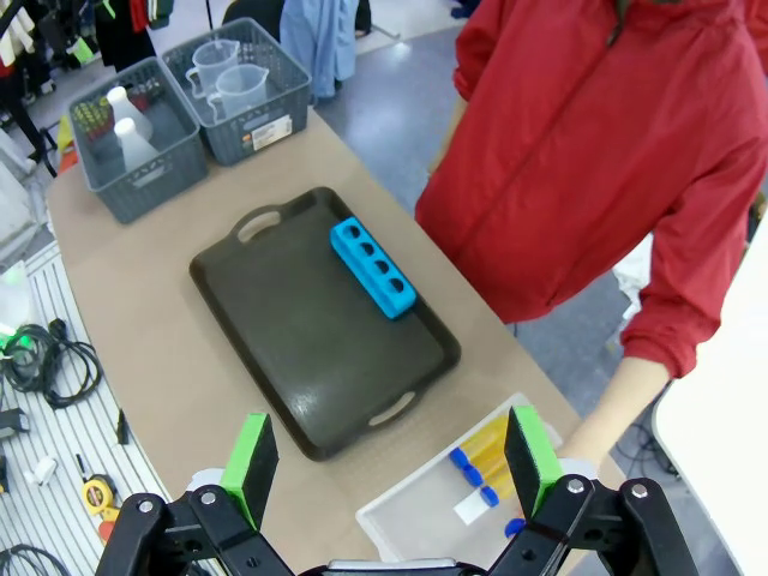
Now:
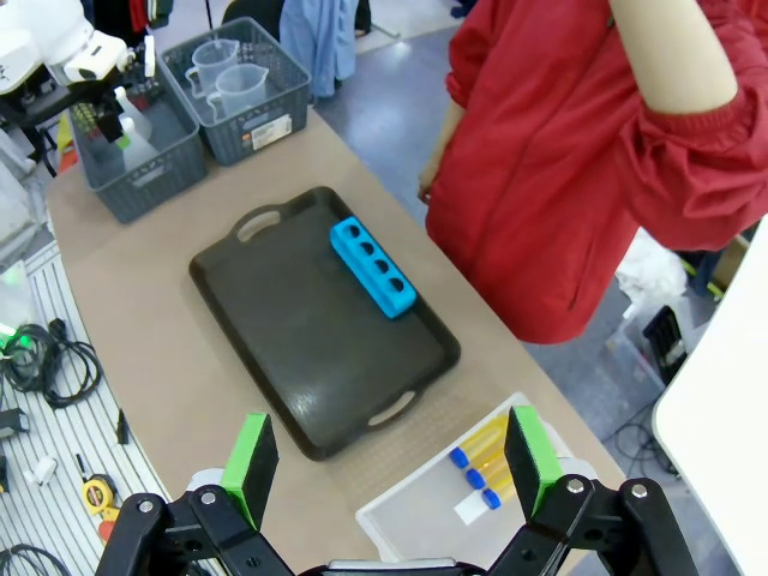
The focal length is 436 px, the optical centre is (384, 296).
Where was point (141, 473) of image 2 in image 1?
[141, 473]
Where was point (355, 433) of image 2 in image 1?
[356, 433]
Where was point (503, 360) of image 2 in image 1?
[503, 361]
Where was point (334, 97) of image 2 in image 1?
[334, 98]
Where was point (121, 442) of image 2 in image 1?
[121, 442]
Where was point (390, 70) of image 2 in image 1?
[390, 70]
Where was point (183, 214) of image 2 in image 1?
[183, 214]
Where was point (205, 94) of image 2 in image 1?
[206, 94]
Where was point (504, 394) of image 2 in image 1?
[504, 394]
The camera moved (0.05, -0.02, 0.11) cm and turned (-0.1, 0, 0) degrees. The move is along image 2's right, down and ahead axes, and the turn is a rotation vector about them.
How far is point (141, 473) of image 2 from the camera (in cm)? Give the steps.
In image 1: (141, 473)
Lens distortion: too large to triangulate
Depth by eye ≈ 67.5 cm
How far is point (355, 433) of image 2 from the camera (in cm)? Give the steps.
In image 1: (356, 433)
Lens distortion: small
Without the rotation = (356, 433) rotated by (0.1, 0, 0) degrees = (356, 432)
Shift in x = 356 - 355 = 1 px, too small to triangulate
Depth by eye ≈ 60.7 cm
